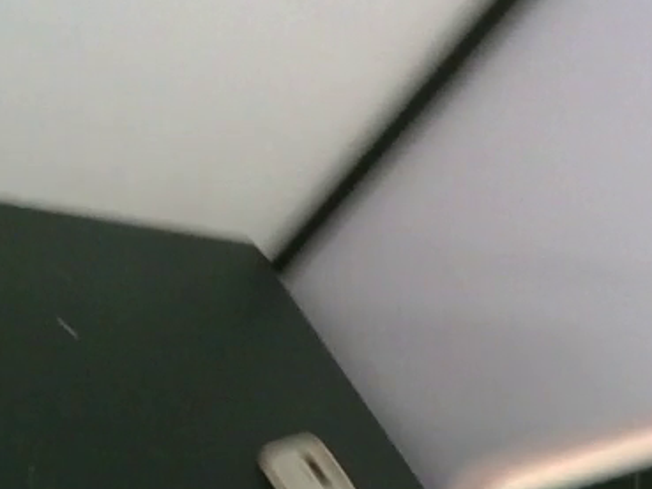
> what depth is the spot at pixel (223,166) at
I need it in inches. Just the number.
28.3
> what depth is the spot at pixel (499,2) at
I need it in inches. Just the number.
29.3
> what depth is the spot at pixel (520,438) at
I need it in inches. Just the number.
27.0
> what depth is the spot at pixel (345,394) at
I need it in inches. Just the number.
28.2
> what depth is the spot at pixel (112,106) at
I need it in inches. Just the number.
23.1
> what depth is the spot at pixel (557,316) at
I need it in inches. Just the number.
26.7
